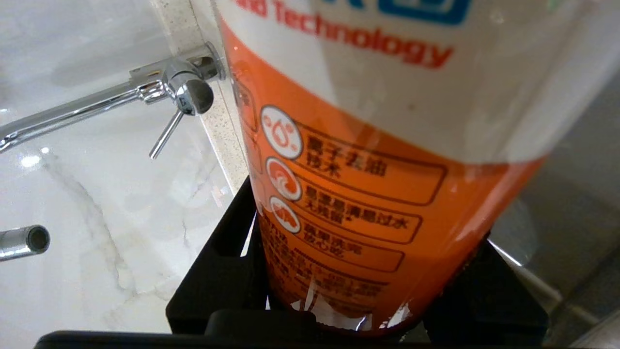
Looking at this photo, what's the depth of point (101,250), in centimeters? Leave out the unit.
56.9

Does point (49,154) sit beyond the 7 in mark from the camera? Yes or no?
Yes.

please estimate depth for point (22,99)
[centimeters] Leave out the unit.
38.6

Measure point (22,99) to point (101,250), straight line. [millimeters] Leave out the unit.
295

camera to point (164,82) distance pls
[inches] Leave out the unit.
15.2

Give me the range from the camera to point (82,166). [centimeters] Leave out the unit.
46.8

